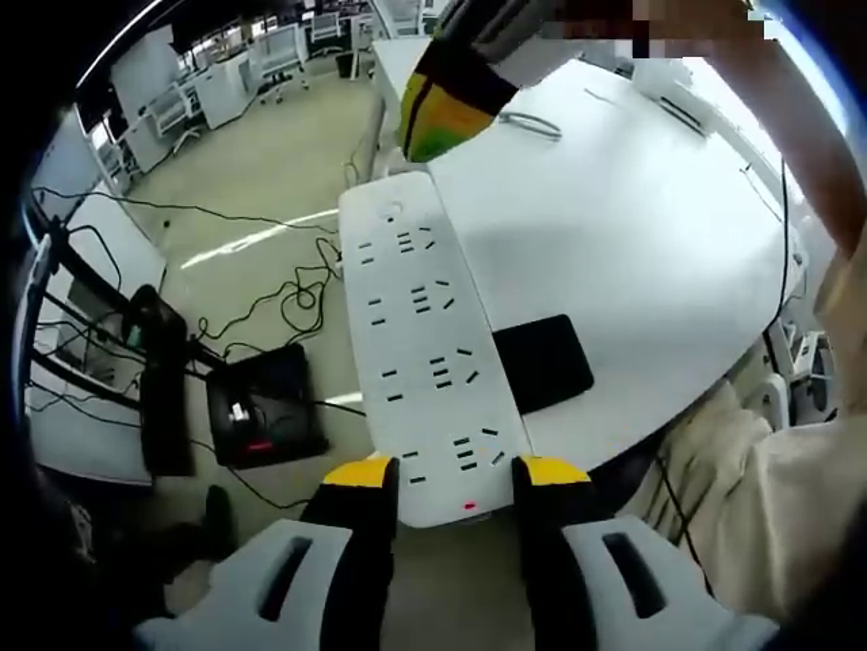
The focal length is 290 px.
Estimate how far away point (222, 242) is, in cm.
106.8
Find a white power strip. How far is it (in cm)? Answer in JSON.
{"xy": [440, 407], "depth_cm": 13.5}
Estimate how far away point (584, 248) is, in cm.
20.2
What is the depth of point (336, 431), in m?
0.82
